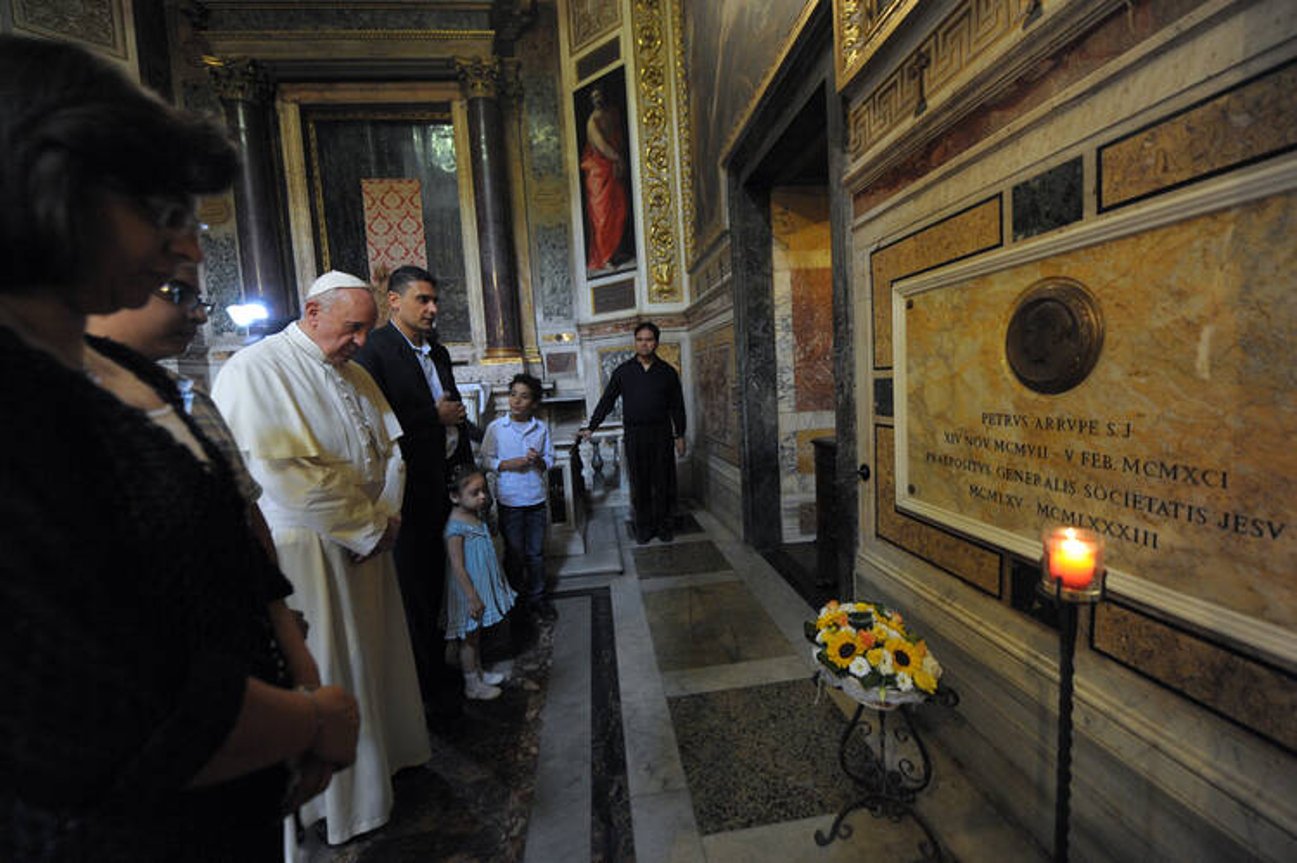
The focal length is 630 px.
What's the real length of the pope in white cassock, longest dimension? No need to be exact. Maybe 164 cm.
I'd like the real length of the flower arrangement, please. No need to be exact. My estimate is 42 cm.
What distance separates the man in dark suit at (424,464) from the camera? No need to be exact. Looks like 256 cm.
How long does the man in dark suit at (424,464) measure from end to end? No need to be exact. around 183 cm
